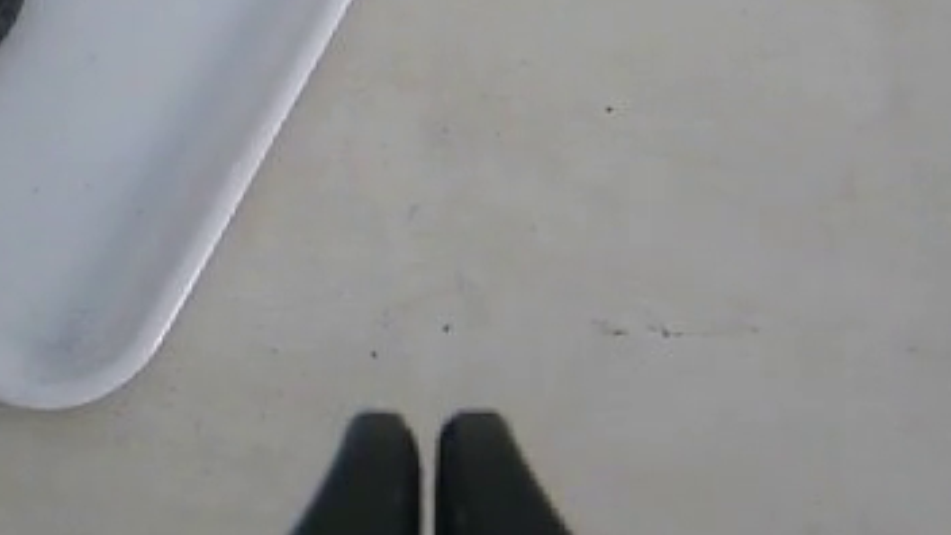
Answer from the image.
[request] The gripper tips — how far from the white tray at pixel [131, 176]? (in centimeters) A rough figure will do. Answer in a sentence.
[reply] The white tray at pixel [131, 176] is 28 centimeters away.
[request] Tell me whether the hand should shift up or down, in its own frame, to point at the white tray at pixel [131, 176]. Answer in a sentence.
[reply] In the tool frame, pointing straight at the white tray at pixel [131, 176] requires the gripper to move down.
